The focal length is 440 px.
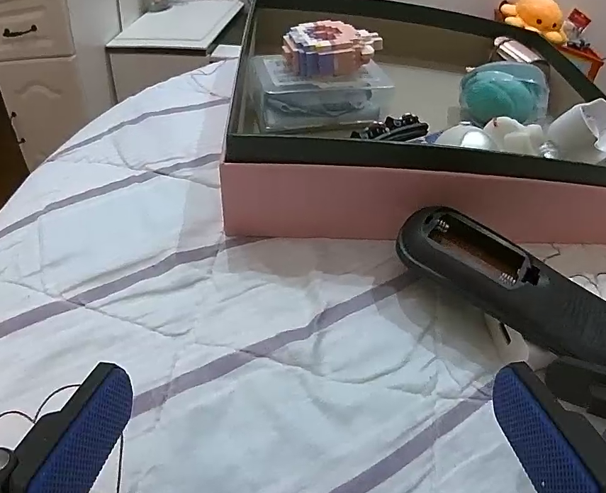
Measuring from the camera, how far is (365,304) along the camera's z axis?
0.198 m

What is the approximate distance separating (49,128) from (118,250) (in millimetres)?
1109

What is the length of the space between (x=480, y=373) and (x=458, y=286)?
0.041 metres

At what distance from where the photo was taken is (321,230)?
21.9 cm

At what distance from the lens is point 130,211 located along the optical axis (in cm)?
22.4

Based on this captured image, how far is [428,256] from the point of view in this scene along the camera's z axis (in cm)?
18.5

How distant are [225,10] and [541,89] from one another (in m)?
1.161

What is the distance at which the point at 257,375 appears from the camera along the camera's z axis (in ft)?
0.558

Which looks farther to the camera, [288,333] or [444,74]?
[444,74]

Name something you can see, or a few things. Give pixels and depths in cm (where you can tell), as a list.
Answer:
- teal ball (502, 92): 27.8 cm
- box (343, 201): 20.6 cm
- brick model (326, 46): 24.6 cm
- white cup (589, 123)

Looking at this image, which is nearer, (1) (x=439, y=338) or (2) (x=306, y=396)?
(2) (x=306, y=396)

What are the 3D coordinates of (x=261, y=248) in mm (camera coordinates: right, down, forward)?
(-21, 1, 216)

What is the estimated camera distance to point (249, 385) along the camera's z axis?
167mm

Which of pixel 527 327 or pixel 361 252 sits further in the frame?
pixel 361 252

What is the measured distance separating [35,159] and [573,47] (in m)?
1.692

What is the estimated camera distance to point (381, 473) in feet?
0.480

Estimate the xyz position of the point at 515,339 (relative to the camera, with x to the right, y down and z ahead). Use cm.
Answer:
(9.9, 4.4, 18.4)

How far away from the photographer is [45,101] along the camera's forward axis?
3.238ft
